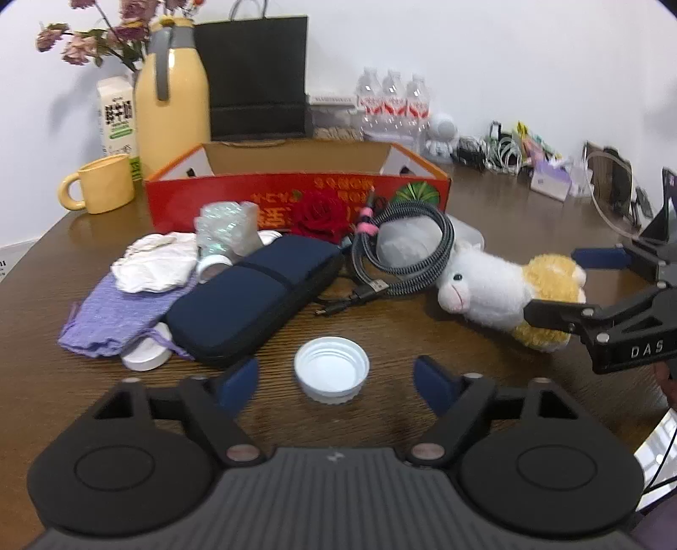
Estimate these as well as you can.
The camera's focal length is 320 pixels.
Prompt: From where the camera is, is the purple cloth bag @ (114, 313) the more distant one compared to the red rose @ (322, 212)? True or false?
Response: false

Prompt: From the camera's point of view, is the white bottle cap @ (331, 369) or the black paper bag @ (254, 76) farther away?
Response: Out of the black paper bag @ (254, 76) and the white bottle cap @ (331, 369), the one further from the camera is the black paper bag.

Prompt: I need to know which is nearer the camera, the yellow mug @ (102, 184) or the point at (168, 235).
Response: Of the yellow mug @ (102, 184) and the point at (168, 235), the lower depth value goes to the point at (168, 235).

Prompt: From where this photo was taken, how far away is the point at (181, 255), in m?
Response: The point at (181, 255) is at a depth of 0.250 m.

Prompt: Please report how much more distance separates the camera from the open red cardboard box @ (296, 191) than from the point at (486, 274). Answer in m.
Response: The additional distance from the camera to the open red cardboard box @ (296, 191), beyond the point at (486, 274), is 0.098 m.

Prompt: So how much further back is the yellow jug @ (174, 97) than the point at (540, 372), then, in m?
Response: Along the optical axis, the yellow jug @ (174, 97) lies beyond the point at (540, 372) by 0.209 m.

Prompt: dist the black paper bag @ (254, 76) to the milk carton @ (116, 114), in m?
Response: The black paper bag @ (254, 76) and the milk carton @ (116, 114) are 0.290 m apart.

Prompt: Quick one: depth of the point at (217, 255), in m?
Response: Along the camera's viewing axis, the point at (217, 255) is 0.236 m out.

